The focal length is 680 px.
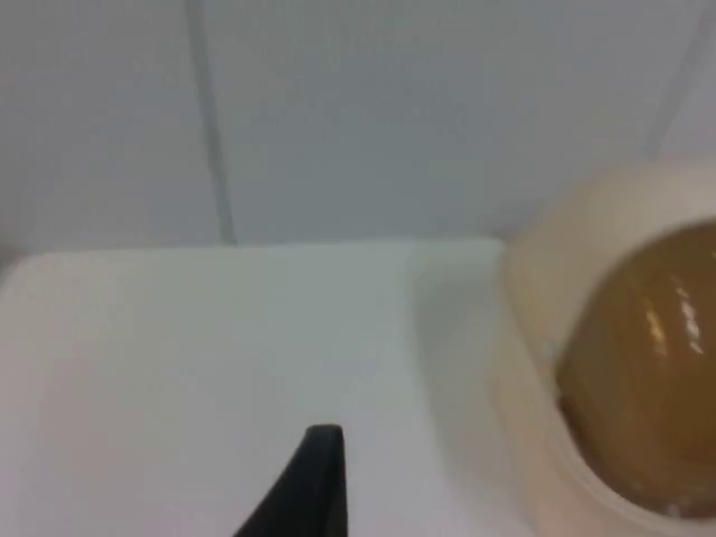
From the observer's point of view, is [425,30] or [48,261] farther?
[48,261]

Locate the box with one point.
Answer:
(537, 335)

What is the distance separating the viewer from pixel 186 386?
59.0 cm

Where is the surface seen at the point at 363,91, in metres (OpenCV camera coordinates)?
(0.001, -0.157, 0.571)

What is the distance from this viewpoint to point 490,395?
58.5 cm

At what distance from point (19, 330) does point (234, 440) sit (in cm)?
23.9

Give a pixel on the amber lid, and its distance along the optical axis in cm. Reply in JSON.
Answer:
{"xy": [650, 369], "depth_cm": 36.3}

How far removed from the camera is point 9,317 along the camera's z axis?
644 mm

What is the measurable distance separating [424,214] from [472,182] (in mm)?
59

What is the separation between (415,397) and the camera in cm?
58.3

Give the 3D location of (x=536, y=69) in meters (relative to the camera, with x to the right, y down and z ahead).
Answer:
(0.142, -0.173, 0.565)

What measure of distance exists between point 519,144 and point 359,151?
5.74 inches

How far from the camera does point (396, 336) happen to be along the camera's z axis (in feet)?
2.065

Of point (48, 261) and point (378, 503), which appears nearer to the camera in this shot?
point (378, 503)

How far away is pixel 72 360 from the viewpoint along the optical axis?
2.000 feet

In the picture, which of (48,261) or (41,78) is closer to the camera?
(41,78)

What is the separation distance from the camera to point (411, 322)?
2.104 ft

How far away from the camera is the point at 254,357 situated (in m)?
0.612

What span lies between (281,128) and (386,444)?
0.926 feet
